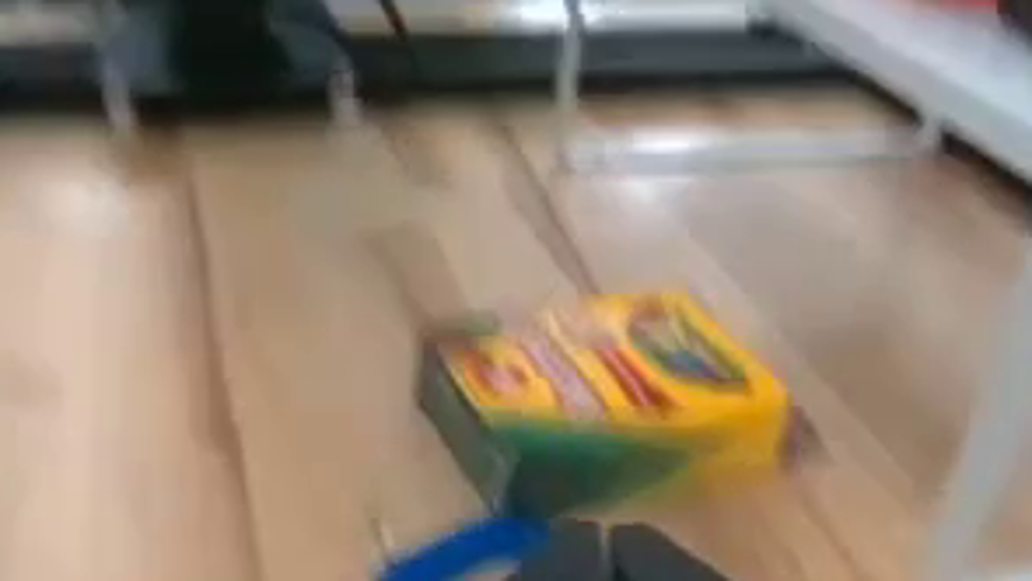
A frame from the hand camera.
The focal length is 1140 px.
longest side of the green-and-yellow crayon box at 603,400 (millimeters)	103
